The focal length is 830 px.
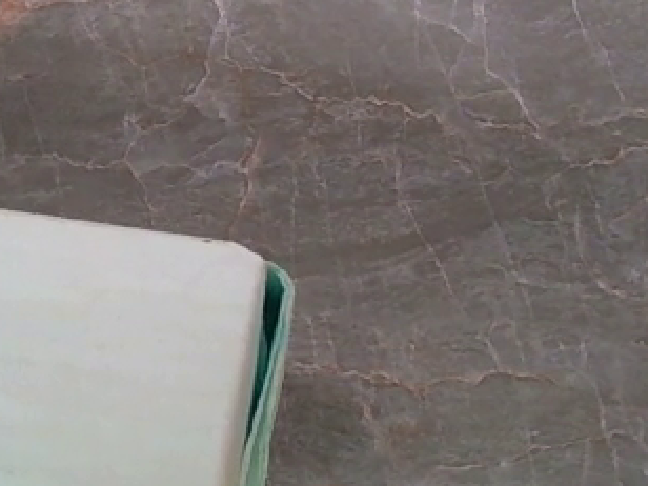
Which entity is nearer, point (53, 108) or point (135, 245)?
point (135, 245)

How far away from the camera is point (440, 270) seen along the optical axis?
0.21 meters

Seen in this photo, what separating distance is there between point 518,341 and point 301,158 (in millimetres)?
70

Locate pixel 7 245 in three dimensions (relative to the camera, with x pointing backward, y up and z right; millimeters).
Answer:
(-91, 0, -36)

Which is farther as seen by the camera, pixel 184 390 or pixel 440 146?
pixel 440 146

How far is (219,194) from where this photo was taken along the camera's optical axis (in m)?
0.21

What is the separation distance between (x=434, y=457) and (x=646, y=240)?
73 millimetres

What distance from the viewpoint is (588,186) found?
0.694 feet

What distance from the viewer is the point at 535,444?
0.20 meters

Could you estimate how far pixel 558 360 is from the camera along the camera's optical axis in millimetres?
201

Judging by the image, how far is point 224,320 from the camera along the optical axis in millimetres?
89

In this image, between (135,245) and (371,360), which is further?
(371,360)

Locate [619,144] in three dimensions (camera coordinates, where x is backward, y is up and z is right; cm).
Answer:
(-21.4, 2.5, 7.3)

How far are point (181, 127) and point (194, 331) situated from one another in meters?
0.14

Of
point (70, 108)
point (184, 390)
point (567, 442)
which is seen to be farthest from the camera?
point (70, 108)

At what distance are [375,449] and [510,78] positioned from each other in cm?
10.0

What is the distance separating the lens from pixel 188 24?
0.22m

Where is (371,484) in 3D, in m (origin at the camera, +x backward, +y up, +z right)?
(-0.194, -0.056, 0.011)

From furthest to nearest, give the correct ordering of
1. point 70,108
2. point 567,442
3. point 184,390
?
point 70,108, point 567,442, point 184,390

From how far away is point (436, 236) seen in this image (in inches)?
8.20

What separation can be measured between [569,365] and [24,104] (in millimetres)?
155

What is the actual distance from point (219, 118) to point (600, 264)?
10.2 cm

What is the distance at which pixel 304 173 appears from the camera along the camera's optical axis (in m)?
0.21
